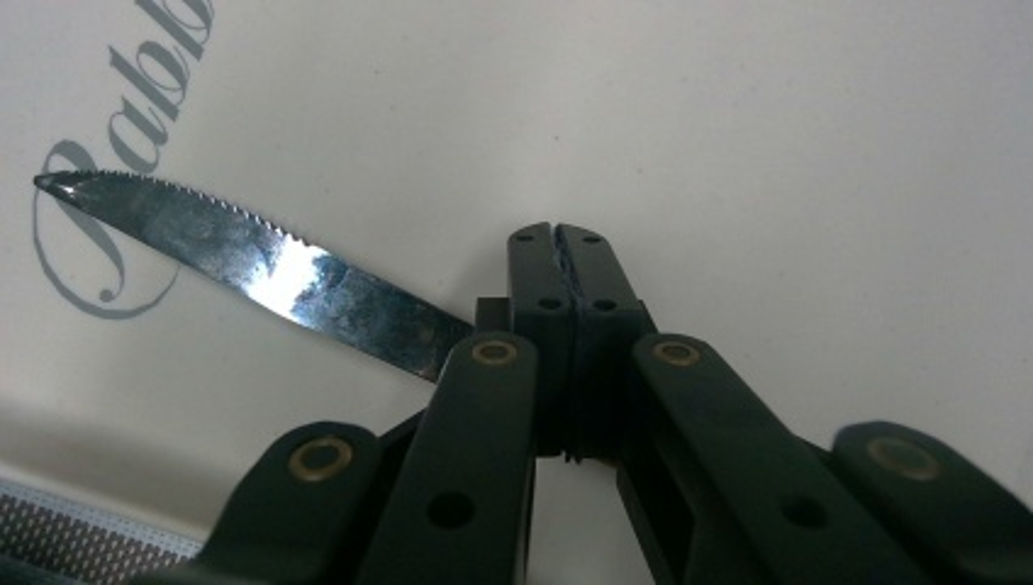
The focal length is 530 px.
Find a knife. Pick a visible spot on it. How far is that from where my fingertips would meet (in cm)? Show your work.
Where the fingertips would meet: at (540, 269), depth ≈ 10.8 cm
Knife: at (261, 269), depth ≈ 10.8 cm
Ahead = object depth - fingertip depth = 10.8 - 10.8 = 0.0 cm
Right of the fingertips ≈ -5.7 cm
Down from the fingertips ≈ 0.0 cm
Total distance = sqrt(ahead^2 + right^2 + down^2) = sqrt(0.0^2 + (-5.7)^2 + 0.0^2) = 5.7 cm
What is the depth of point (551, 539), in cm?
11.1
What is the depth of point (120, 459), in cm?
10.5
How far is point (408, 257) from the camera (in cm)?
11.0
